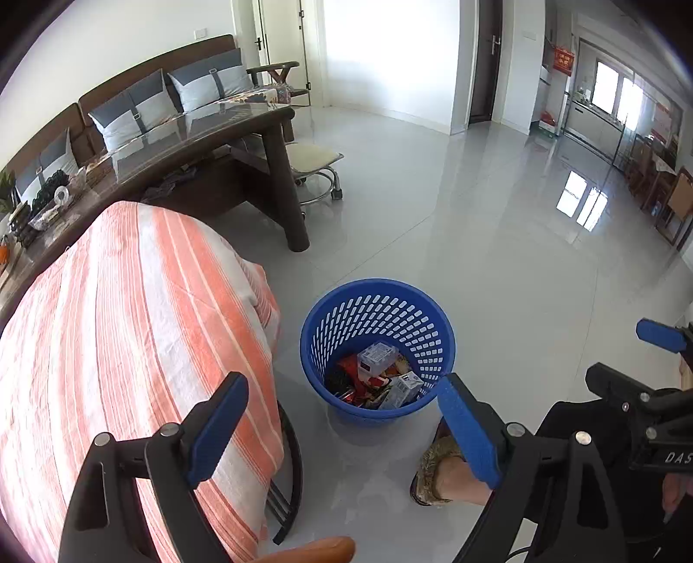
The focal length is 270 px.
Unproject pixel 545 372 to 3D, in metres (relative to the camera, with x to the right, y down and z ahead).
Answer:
(0.588, 0.212, 0.583)

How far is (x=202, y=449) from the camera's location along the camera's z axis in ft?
0.213

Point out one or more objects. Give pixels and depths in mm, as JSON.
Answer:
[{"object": "blue perforated wastebasket", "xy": [377, 347], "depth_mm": 573}, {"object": "tiled floor", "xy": [498, 243], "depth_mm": 900}, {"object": "small white carton", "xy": [405, 386], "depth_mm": 476}]

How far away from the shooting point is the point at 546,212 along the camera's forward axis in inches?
41.51

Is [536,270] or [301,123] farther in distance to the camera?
[301,123]

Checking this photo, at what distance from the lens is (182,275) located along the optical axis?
208 millimetres

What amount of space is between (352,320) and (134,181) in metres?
0.550

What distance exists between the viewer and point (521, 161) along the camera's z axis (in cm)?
146.4

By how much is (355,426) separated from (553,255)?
1.039 m

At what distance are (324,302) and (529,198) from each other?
1.381 meters

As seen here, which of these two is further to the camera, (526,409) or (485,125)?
(485,125)

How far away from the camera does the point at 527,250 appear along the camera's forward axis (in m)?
0.876

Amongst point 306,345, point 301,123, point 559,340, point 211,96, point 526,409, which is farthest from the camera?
point 301,123

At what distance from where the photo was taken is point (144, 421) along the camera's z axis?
13.2 centimetres

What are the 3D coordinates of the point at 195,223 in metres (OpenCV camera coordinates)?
(-0.169, -0.087, 0.266)

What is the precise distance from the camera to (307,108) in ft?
7.475

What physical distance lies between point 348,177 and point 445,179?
499 millimetres

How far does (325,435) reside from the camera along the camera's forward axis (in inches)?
21.24
